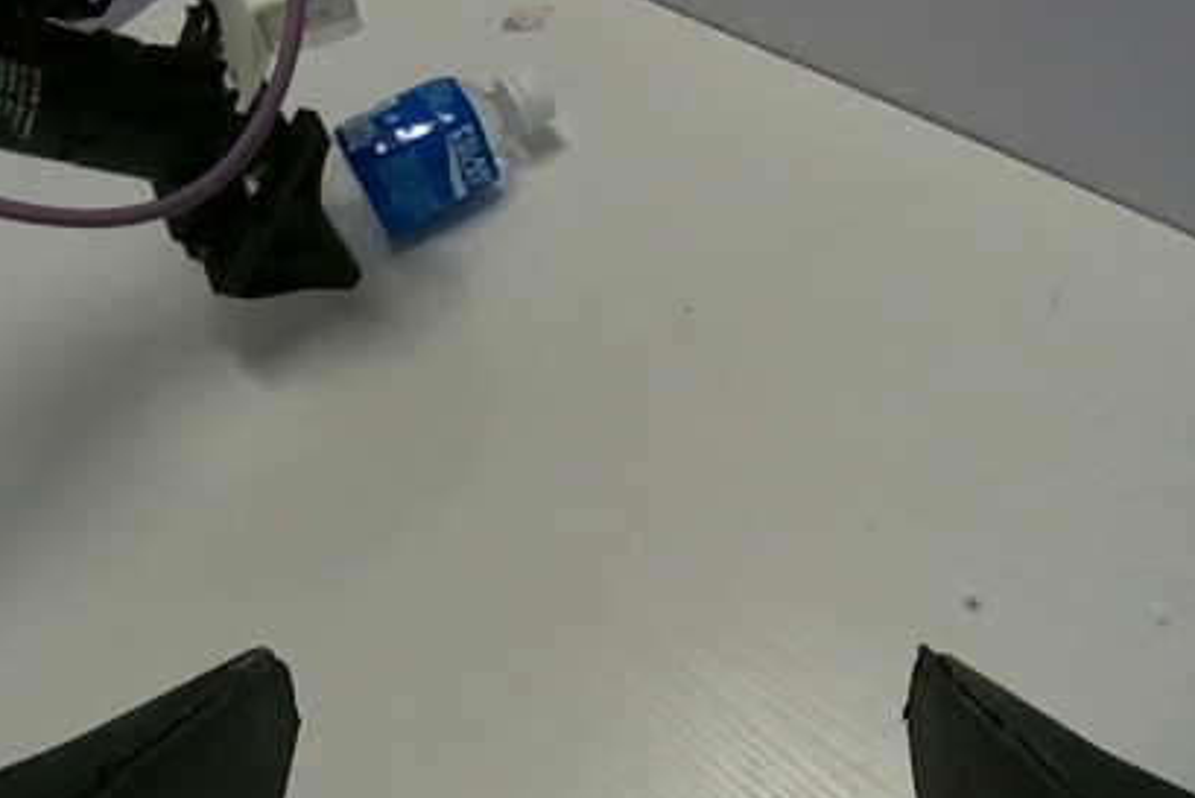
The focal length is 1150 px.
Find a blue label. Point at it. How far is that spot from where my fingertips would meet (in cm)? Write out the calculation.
Where the fingertips would meet: at (600, 677), depth ≈ 14.9 cm
Blue label: at (419, 153), depth ≈ 58.5 cm
Ahead = object depth - fingertip depth = 58.5 - 14.9 = 43.6 cm
Right of the fingertips ≈ -11.2 cm
Down from the fingertips ≈ -22.0 cm
Total distance = √(ahead² + right² + down²) = √(43.6² + (-11.2)² + (-22.0)²) = 50.1 cm
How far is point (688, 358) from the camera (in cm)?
55.7
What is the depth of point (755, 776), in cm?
45.3
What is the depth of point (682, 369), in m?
0.555
